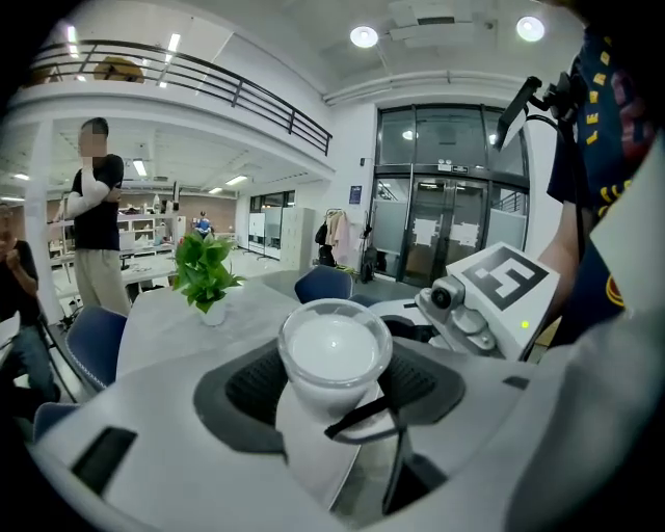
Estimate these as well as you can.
Input: how far away is the spot at pixel column 192, row 222 from the spot at pixel column 396, row 233
[A] 3.23 m
[B] 14.86 m
[C] 6.93 m
Output: C
Input: farther from camera: the spot at pixel column 318, row 156 or the spot at pixel column 237, row 220?
[A] the spot at pixel column 318, row 156
[B] the spot at pixel column 237, row 220
Output: B
Input: Is the spot at pixel column 192, row 222 more than 3 m from where the picture was taken?
[A] No
[B] Yes
Output: B
